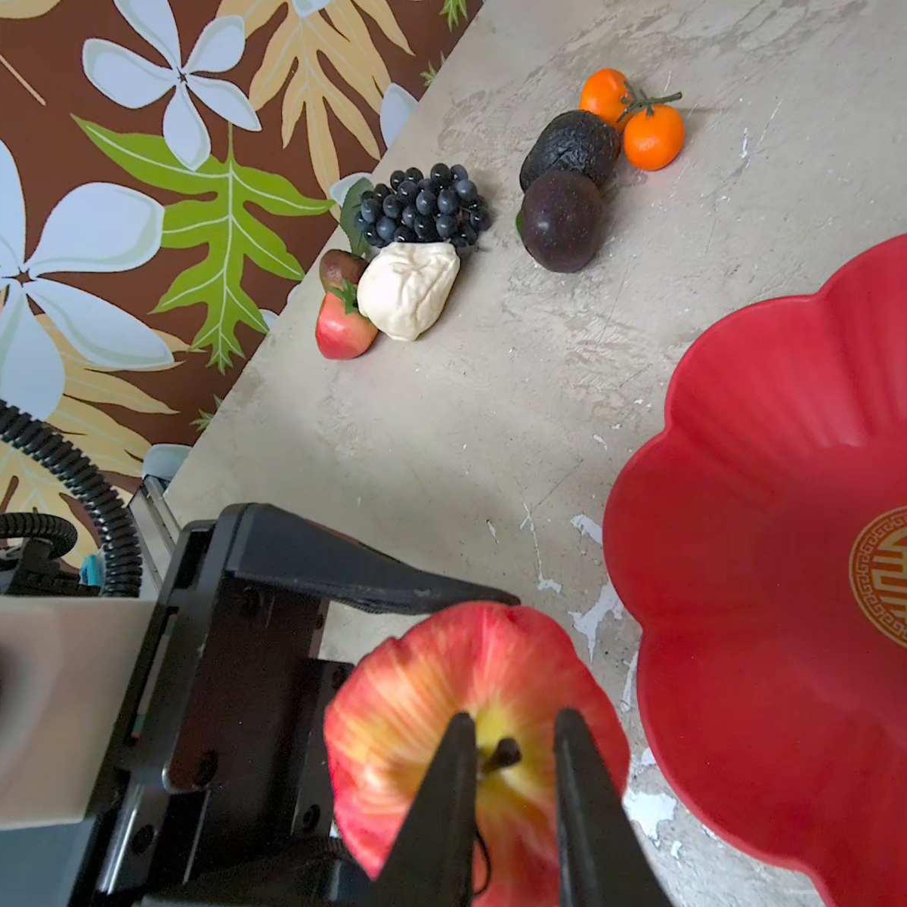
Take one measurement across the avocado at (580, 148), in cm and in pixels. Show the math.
Real size ~ 6.6 cm
Endpoints: (530, 151), (621, 147)
Size in the image = sqrt((621 - 530)**2 + (151 - 147)**2) = 91 px
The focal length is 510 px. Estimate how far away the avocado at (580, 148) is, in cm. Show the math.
Depth = focal length * real size / size in the image = 510 * 6.6 / 91 = 37.0 cm
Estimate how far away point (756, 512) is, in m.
0.254
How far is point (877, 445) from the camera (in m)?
0.241
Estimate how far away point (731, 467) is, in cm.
25.4
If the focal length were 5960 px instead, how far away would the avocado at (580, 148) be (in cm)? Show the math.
Depth = focal length * real size / size in the image = 5960 * 6.6 / 91 = 432.3 cm
